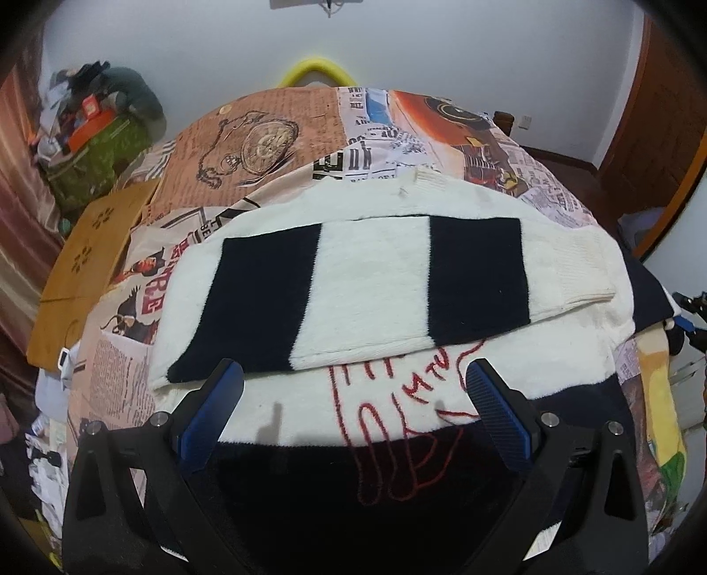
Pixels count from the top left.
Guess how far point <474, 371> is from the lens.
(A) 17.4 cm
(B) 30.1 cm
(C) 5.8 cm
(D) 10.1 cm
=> D
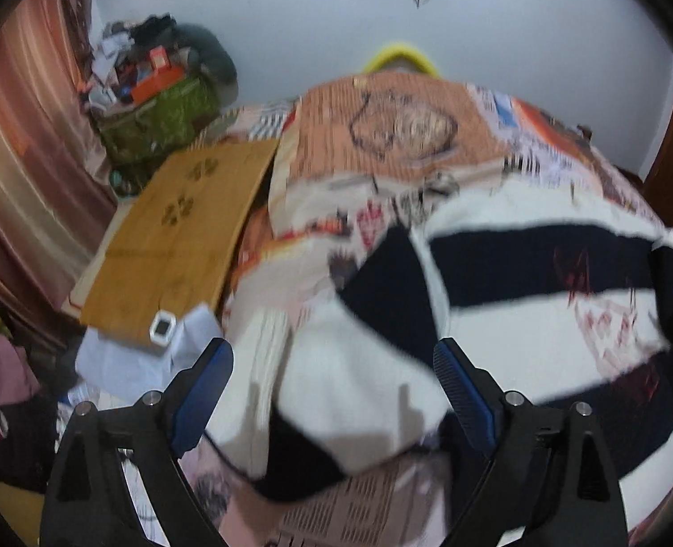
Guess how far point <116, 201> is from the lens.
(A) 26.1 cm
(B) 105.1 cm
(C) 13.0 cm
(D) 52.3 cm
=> B
